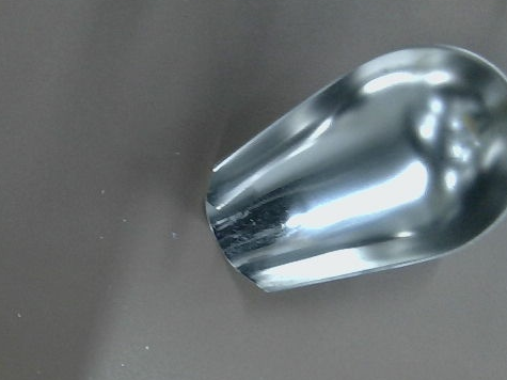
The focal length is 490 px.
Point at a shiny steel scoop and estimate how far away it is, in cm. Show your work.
Pixel: (394, 165)
Edge pixels: (337, 80), (427, 259)
Apparent size = √((427 - 337)² + (259 - 80)²) = 200 px
Actual size ≈ 9.6 cm
Depth = focal length × actual size / apparent size = 490 × 9.6 / 200 = 23.5 cm
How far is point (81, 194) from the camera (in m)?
0.26
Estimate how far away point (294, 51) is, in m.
0.25
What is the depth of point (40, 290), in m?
0.26
